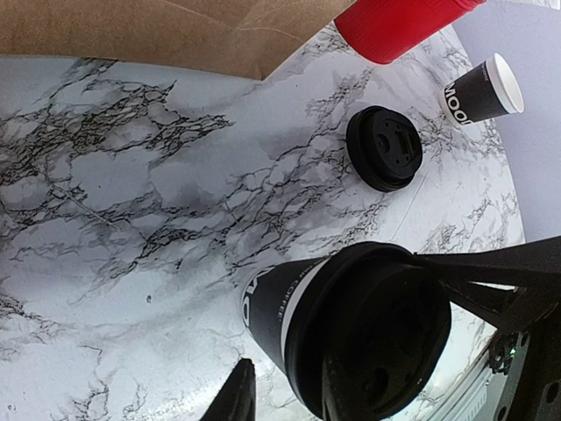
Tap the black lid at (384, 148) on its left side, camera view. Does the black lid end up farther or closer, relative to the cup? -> closer
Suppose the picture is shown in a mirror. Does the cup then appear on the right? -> no
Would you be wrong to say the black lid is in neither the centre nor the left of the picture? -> no
